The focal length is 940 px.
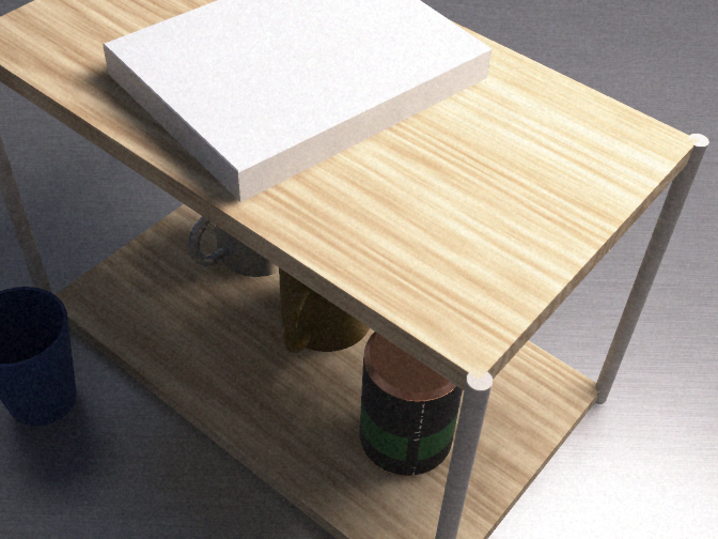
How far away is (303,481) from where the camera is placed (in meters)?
0.716

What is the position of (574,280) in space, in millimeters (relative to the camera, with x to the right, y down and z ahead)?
(118, 6, 507)

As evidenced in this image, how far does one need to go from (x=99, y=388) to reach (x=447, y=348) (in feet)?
1.368

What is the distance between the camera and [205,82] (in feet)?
1.854

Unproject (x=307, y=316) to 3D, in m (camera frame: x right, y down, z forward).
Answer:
(-0.042, 0.038, 0.768)

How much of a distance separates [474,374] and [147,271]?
472 millimetres

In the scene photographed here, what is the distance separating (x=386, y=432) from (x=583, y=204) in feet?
0.781

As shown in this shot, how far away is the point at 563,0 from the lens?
1212mm

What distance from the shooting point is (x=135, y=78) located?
22.50 inches

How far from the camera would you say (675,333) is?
845 millimetres

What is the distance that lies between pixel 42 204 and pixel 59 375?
0.263 metres

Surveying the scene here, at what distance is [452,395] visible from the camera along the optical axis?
0.654m

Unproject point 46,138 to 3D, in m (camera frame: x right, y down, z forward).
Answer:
(-0.329, -0.138, 0.997)

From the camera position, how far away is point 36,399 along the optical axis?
2.388 feet

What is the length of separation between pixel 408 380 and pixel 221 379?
197mm

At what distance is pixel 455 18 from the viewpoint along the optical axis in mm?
1174

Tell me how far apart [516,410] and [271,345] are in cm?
21.3

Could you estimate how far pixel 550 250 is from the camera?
51.4 cm
